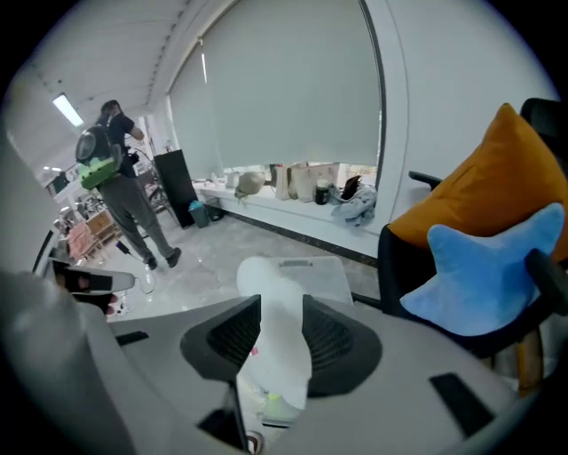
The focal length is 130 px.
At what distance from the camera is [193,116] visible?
54.98 inches

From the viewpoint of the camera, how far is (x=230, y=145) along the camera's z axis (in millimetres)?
1306

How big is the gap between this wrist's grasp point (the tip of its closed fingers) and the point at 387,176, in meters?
0.726

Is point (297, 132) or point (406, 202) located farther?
point (297, 132)

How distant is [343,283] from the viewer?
1.632 ft

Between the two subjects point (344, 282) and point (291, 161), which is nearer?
point (344, 282)

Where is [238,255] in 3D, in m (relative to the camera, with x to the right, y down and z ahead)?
(-0.377, 0.215, 1.110)

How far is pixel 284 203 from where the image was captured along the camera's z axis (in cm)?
102.3

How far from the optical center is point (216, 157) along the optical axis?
1.566 m

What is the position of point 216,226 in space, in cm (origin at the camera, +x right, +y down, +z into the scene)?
(-83.7, -5.1, 160.0)

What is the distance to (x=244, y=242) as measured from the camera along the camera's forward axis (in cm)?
125.5

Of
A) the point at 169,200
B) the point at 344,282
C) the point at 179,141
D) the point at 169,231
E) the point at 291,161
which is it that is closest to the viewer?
the point at 344,282

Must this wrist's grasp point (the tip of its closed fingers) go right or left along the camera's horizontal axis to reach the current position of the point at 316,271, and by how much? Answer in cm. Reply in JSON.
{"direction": "right", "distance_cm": 17.2}

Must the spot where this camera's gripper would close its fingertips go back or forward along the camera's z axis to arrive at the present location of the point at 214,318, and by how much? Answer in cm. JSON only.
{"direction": "back", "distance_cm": 4.2}

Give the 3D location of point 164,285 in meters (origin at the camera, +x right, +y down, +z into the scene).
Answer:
(-0.980, 0.461, 0.863)

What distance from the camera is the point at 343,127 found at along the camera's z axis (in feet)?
2.254

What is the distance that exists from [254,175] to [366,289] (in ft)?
4.244

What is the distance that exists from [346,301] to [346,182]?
753 millimetres

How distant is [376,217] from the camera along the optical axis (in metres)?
0.649

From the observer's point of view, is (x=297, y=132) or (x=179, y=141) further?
(x=179, y=141)

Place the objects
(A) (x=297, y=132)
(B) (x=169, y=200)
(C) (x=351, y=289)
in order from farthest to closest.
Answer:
(B) (x=169, y=200) → (A) (x=297, y=132) → (C) (x=351, y=289)

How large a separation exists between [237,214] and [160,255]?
3.415 feet

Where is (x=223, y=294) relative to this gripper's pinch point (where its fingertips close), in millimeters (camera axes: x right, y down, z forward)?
(-384, 371, 693)

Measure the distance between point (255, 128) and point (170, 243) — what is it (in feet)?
5.302

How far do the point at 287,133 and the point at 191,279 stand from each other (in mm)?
1367

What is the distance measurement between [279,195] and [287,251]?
1.477 feet

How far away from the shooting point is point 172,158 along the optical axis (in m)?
1.261
